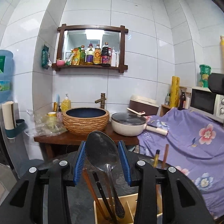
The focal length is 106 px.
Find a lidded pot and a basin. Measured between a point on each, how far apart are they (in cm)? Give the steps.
Lidded pot: pixel (128, 123), depth ≈ 71.5 cm
Basin: pixel (86, 120), depth ≈ 69.4 cm
Offset across the image ≈ 28.7 cm
Depth offset = 71.5 − 69.4 = 2.1 cm
Distance = √(offset across the image² + depth offset²) = √(28.7² + 2.1²) = 28.8 cm
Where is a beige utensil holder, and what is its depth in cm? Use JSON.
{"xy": [130, 201], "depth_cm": 17.3}
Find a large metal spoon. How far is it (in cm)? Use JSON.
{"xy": [102, 151], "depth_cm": 11.2}
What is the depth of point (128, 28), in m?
0.890
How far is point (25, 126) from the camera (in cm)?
64.8
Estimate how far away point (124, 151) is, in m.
0.093
